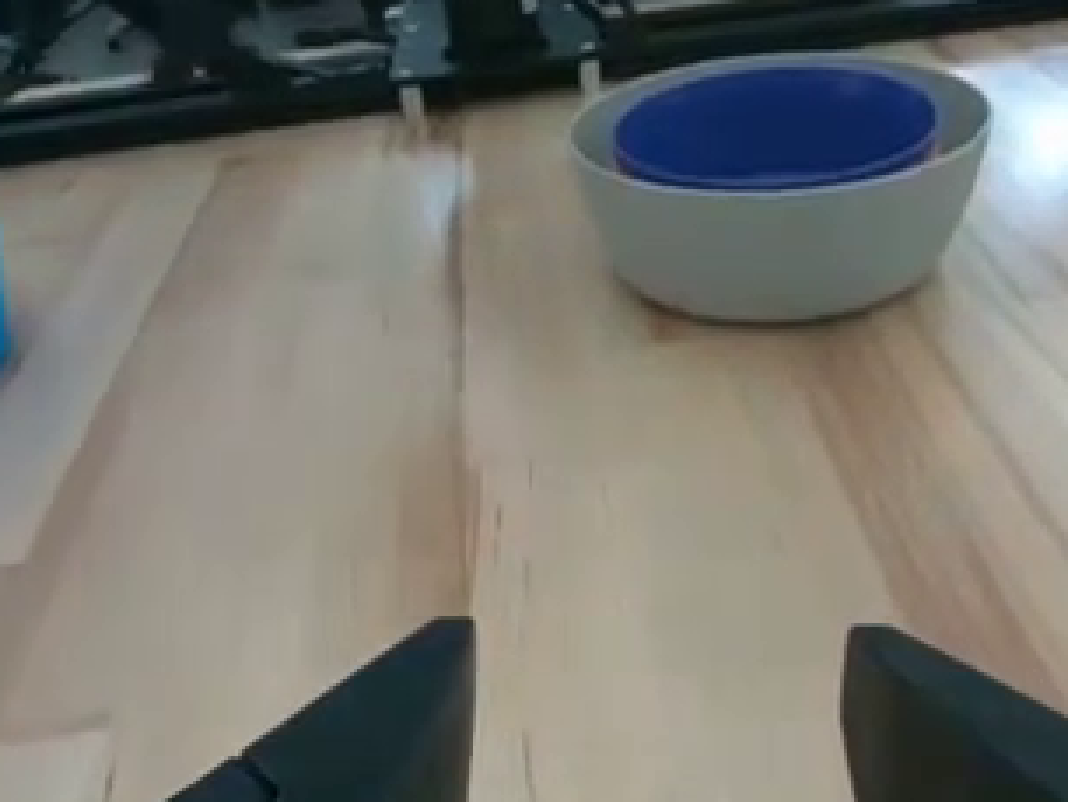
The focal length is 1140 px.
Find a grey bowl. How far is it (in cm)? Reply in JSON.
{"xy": [786, 201], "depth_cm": 39.2}
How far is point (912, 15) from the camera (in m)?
0.712
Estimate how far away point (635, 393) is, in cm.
41.1
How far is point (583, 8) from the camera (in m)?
0.716
